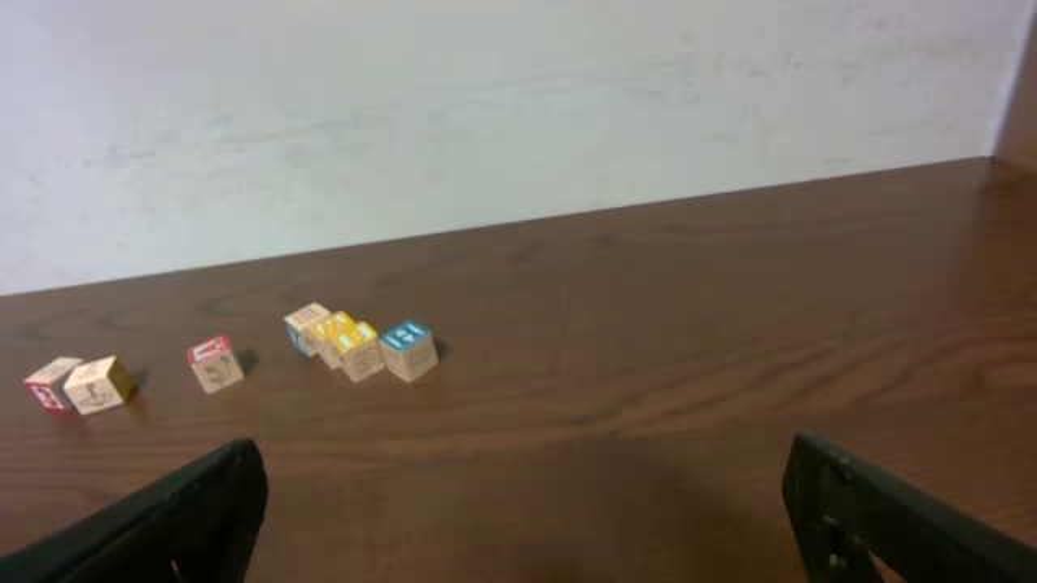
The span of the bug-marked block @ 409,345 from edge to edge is 4.1 cm.
